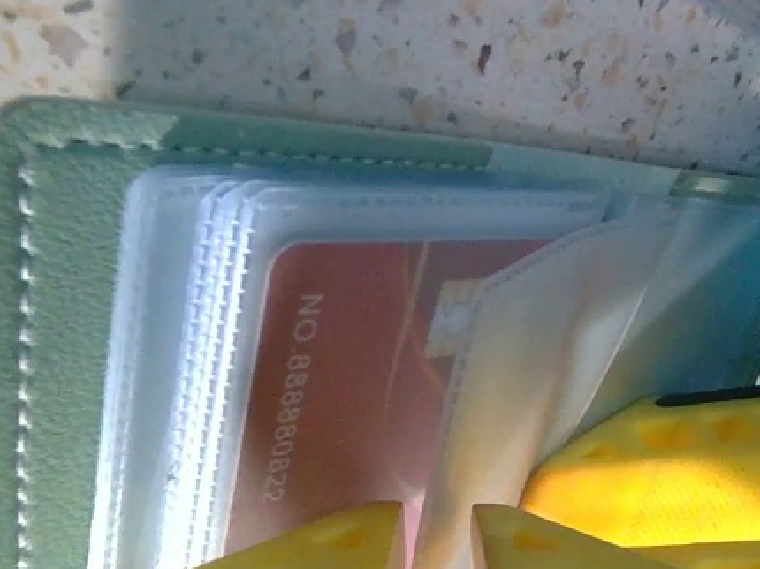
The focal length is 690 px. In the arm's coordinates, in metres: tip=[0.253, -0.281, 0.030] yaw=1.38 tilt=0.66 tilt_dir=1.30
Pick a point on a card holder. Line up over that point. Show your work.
Card holder: at (48, 396)
Where the gripper would land: (399, 499)
Error right in the image ≈ -0.037 m
Error up in the image ≈ 0.032 m
Image right, in the arm's axes = (cos(yaw), sin(yaw)) = (cos(1.38), sin(1.38)) = (0.190, 0.982)
Image up, in the arm's axes = (-sin(yaw), cos(yaw)) = (-0.982, 0.190)
Move = error right * image right + error up * image up = -0.037 * (0.190, 0.982) + 0.032 * (-0.982, 0.190) = (-0.038, -0.030) m
New position = tip + move = (0.253, -0.281) + (-0.038, -0.030) = (0.215, -0.311) m
Length of the move = sqrt((-0.038)^2 + (-0.030)^2) = 0.048 m
Lined up already (within 0.02 m)? 0.048 >= 0.02, so no
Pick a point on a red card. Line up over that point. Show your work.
Red card: at (349, 396)
Where the gripper would land: (399, 499)
Error right in the image ≈ -0.006 m
Error up in the image ≈ 0.020 m
Image right, in the arm's axes = (cos(yaw), sin(yaw)) = (cos(1.38), sin(1.38)) = (0.190, 0.982)
Image up, in the arm's axes = (-sin(yaw), cos(yaw)) = (-0.982, 0.190)
Move = error right * image right + error up * image up = -0.006 * (0.190, 0.982) + 0.020 * (-0.982, 0.190) = (-0.021, -0.002) m
New position = tip + move = (0.253, -0.281) + (-0.021, -0.002) = (0.232, -0.283) m
Length of the move = sqrt((-0.021)^2 + (-0.002)^2) = 0.021 m
Lined up already (within 0.02 m)? 0.021 >= 0.02, so no
